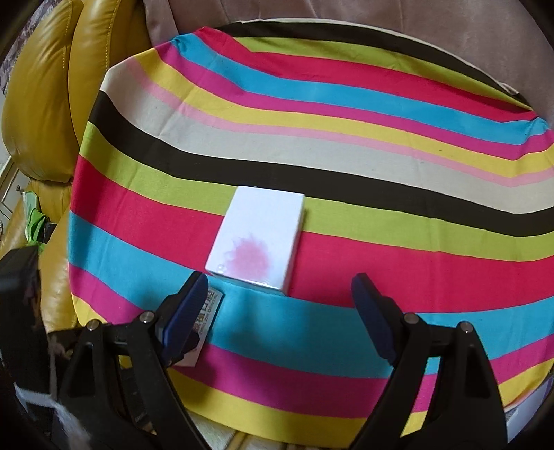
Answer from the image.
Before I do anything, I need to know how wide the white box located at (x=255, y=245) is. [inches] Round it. 3 in, roughly.
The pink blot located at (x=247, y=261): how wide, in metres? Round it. I'd say 0.04 m.
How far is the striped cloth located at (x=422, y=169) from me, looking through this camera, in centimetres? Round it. It's about 24 cm away.
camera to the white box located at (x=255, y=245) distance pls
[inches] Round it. Close to 7 in.
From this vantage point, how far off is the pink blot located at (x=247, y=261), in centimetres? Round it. I'd say 16 cm.
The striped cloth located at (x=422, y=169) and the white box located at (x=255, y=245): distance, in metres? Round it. Best guess: 0.25 m.
